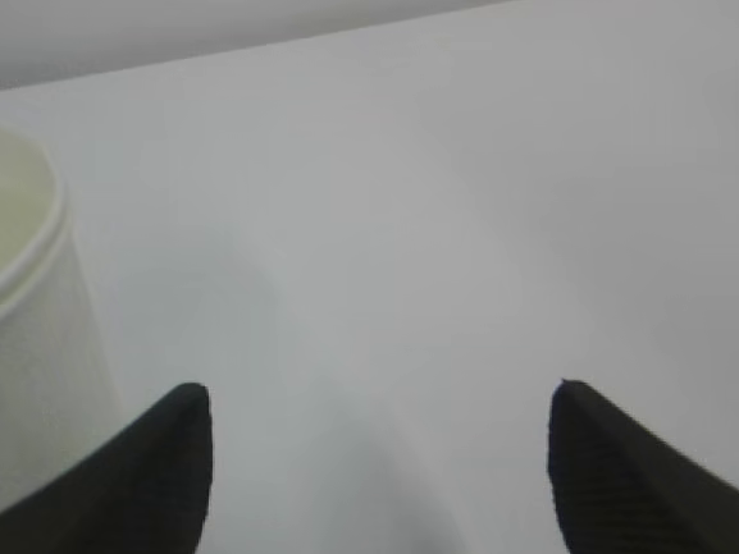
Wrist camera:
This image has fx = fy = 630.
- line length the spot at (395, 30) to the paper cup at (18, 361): 12.2 in
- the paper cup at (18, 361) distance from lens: 8.5 in
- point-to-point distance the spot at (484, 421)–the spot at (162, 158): 7.8 in
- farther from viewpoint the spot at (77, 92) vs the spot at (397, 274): the spot at (77, 92)
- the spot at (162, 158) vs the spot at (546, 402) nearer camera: the spot at (546, 402)
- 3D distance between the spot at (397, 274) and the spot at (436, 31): 9.3 in
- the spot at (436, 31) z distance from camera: 16.5 in
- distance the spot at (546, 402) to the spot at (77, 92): 11.5 in
